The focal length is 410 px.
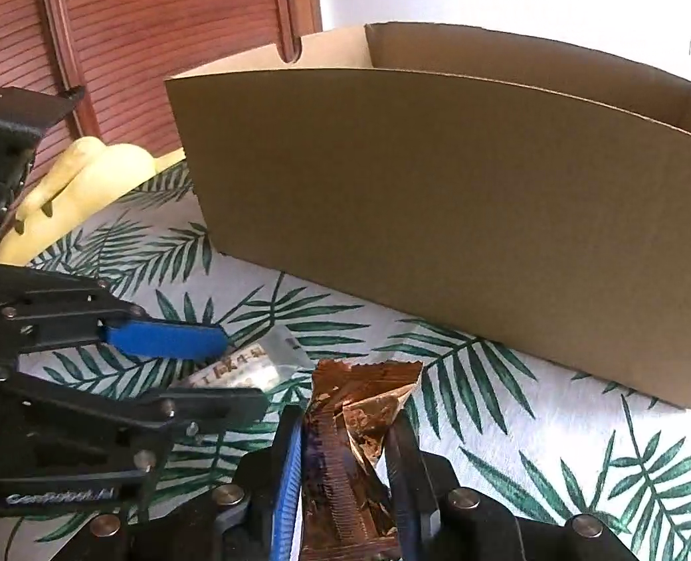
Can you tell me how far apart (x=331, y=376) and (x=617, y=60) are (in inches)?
12.88

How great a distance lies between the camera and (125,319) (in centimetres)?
16.3

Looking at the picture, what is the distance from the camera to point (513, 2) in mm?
1433

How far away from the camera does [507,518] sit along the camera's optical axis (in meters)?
0.065

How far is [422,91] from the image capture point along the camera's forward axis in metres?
0.129

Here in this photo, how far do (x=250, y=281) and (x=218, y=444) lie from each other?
11.0 centimetres

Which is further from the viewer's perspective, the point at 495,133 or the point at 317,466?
the point at 495,133

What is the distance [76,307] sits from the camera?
0.492 ft

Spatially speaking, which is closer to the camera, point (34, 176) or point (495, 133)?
point (495, 133)

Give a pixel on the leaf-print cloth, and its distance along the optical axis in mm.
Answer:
[654,504], 113 mm

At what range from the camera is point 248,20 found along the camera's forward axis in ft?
3.177

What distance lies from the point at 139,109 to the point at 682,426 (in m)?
1.030

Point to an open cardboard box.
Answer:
[488,205]

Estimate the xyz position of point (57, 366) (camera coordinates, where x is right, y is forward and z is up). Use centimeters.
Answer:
(-17.5, 19.9, -4.8)

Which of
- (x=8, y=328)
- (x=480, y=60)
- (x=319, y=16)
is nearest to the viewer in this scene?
(x=8, y=328)

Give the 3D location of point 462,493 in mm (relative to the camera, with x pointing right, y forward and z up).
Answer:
(25, 75, -44)

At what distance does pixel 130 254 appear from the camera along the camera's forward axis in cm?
28.3

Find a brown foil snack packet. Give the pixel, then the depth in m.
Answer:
(351, 471), 0.102 m

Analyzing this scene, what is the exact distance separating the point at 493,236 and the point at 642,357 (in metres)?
0.088

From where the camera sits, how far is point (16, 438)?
80 millimetres
